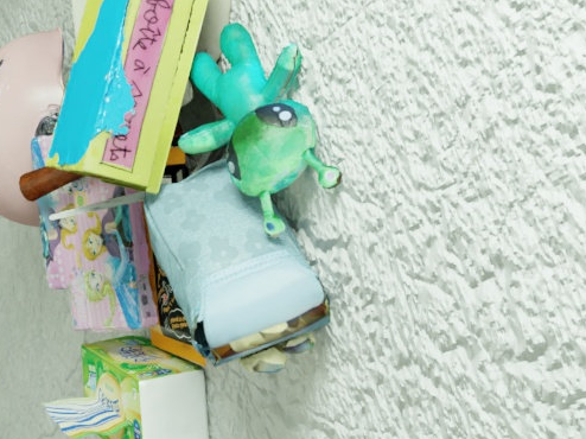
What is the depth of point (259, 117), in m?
0.87
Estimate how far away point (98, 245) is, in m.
1.18
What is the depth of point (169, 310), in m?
1.14
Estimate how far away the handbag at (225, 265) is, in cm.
92.5
